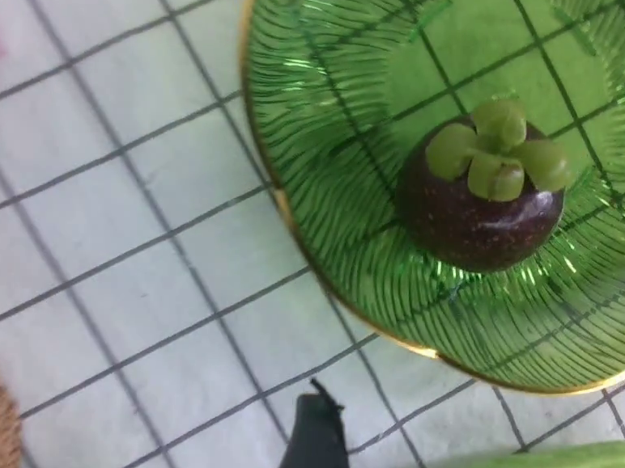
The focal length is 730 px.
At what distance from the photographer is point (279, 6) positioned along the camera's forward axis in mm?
307

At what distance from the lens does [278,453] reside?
0.323m

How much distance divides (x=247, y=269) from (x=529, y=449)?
160 mm

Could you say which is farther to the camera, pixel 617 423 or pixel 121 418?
pixel 617 423

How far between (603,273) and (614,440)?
3.41 inches

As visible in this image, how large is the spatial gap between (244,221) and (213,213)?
0.014 m

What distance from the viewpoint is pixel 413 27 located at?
0.348 meters

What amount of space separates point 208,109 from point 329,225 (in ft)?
0.250

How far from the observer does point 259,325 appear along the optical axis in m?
0.326

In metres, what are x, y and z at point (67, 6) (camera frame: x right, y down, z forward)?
(-0.105, -0.097, 0.312)

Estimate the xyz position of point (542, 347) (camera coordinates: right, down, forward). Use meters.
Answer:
(0.100, 0.050, 0.325)

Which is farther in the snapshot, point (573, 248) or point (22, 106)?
point (573, 248)

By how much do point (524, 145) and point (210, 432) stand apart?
176 millimetres

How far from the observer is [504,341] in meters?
0.326

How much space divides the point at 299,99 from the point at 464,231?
0.302ft

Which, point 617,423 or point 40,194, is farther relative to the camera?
point 617,423

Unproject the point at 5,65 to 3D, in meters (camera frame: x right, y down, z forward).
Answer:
(-0.129, -0.071, 0.303)

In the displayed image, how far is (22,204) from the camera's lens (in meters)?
0.300

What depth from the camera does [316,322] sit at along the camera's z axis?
33.2 centimetres

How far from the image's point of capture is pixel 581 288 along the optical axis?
34.2cm

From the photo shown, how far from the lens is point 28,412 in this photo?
11.66 inches
